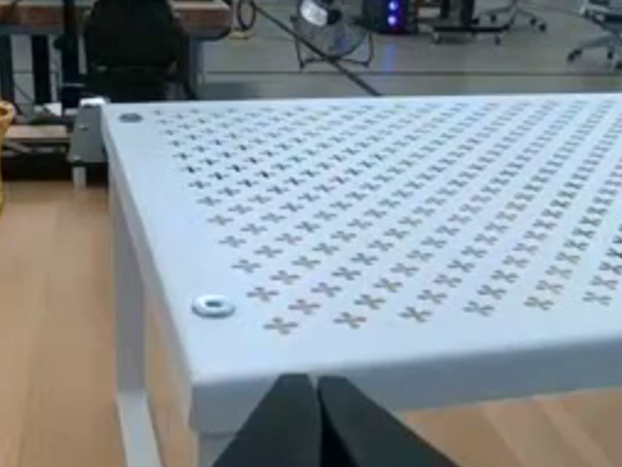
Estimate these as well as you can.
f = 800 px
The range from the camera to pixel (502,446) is 39 cm.
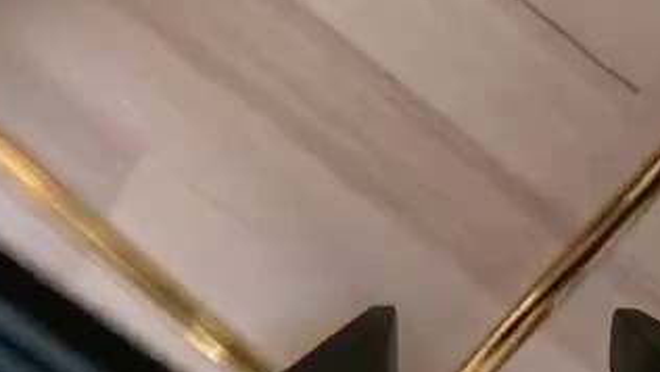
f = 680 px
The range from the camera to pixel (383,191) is 14 cm.
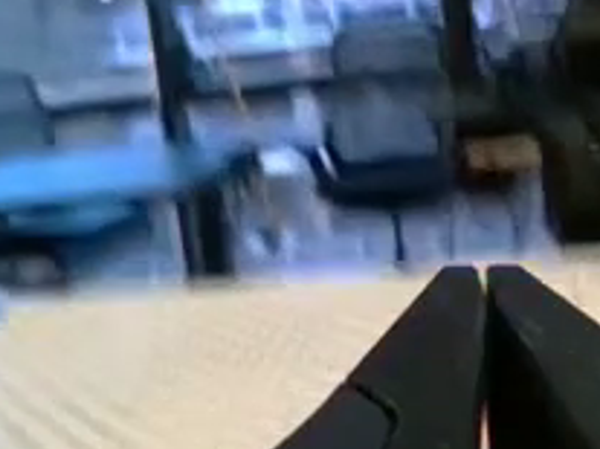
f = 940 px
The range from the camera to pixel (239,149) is 250 cm.
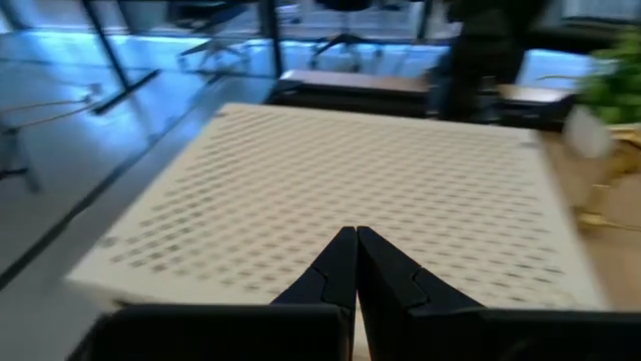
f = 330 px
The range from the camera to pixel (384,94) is 66 cm.
